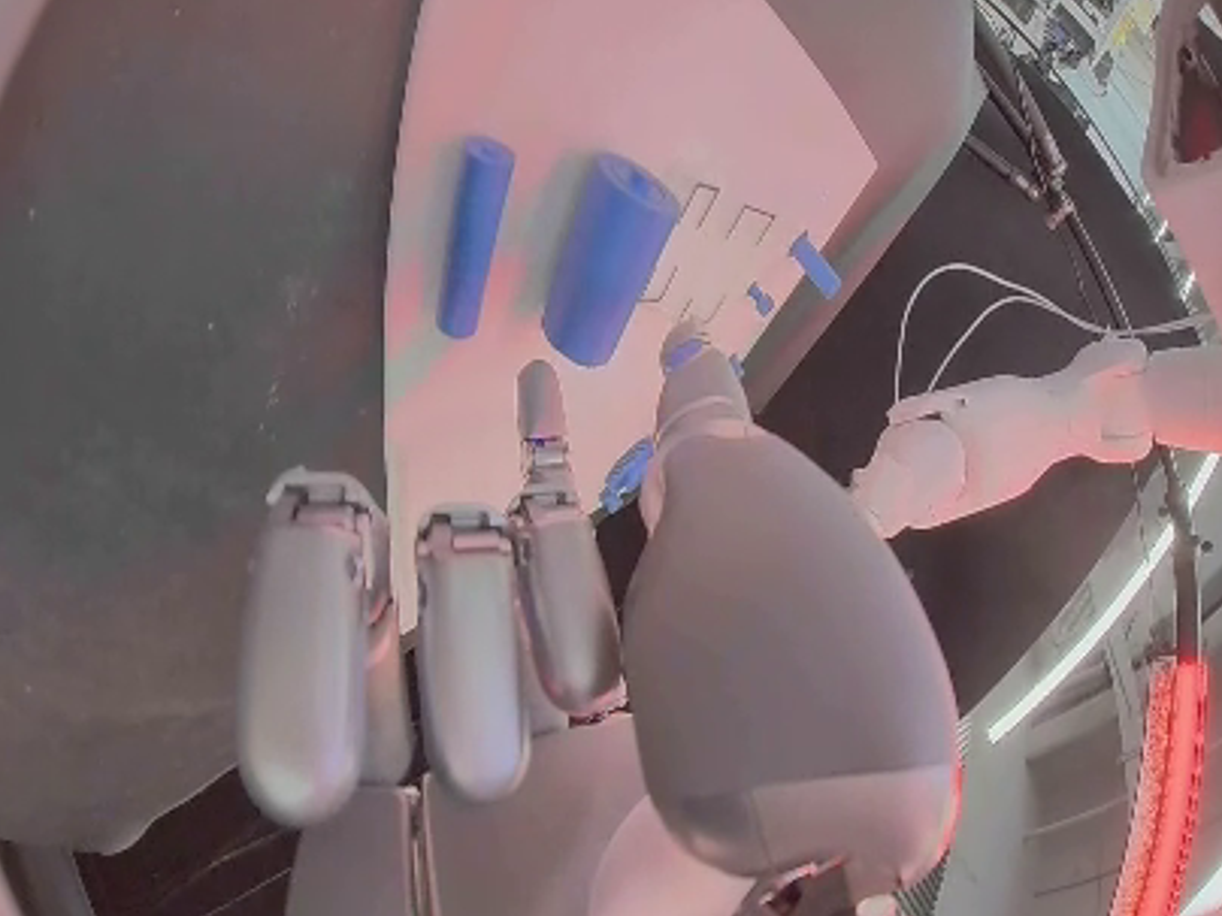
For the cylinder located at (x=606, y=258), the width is 3 centimetres.
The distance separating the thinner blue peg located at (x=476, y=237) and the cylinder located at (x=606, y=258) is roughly 5 centimetres.
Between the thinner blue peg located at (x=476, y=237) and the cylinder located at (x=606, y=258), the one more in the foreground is the thinner blue peg.
